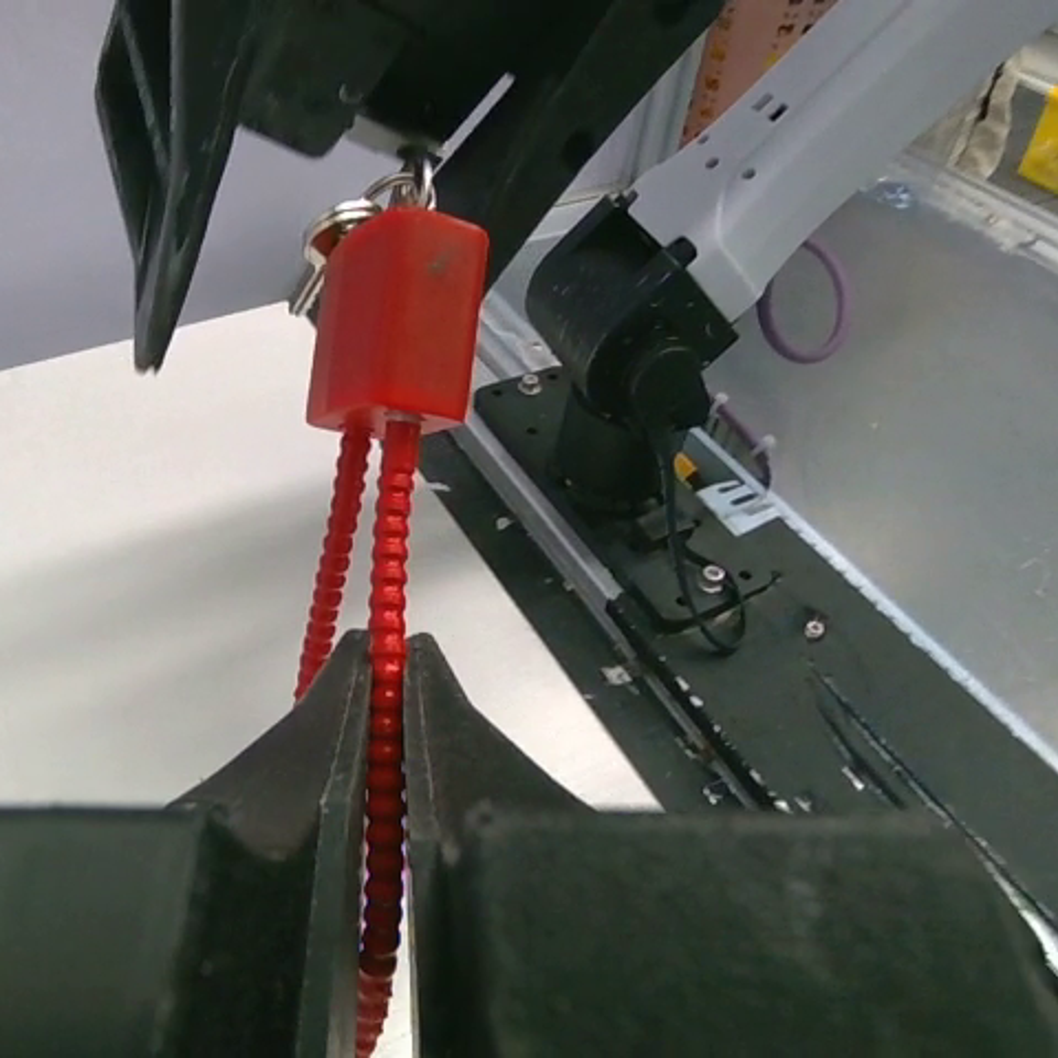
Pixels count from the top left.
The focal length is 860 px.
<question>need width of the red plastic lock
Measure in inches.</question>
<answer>1.0 inches</answer>
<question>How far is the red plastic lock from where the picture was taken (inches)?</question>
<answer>4.9 inches</answer>
